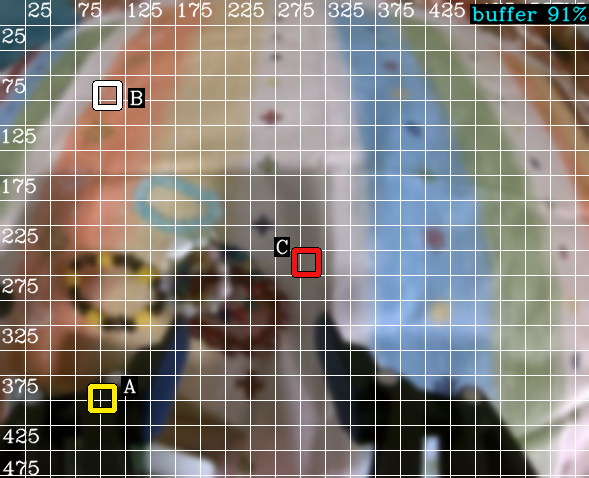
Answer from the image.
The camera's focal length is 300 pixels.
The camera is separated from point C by 206 mm.
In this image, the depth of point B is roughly 281 mm.
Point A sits 57 mm from the camera.
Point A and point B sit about 360 mm from each other.
